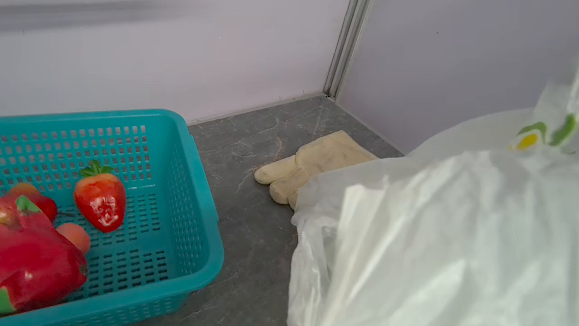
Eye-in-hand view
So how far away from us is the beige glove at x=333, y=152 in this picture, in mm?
576 millimetres from the camera.
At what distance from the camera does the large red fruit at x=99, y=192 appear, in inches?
About 15.0 inches.
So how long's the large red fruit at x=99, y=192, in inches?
Approximately 3.4 inches.
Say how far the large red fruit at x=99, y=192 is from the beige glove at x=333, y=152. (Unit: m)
It comes to 0.405 metres.
